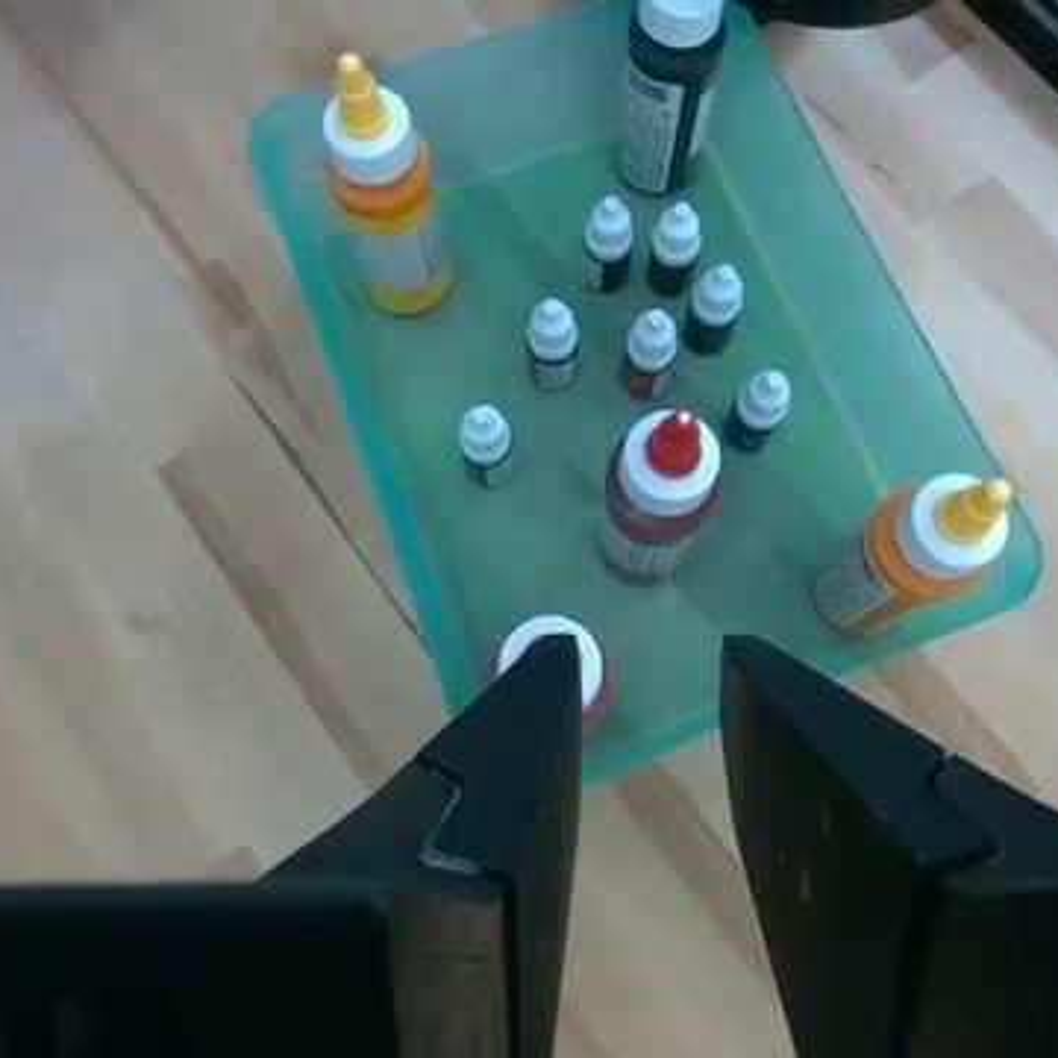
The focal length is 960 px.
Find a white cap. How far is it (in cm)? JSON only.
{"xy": [677, 233], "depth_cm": 34.8}
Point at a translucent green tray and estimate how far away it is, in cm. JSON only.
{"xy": [512, 92], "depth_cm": 37.1}
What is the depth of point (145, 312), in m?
0.380
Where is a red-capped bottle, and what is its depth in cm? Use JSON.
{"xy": [662, 465], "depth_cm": 26.0}
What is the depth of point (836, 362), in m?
0.378
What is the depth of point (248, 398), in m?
0.371
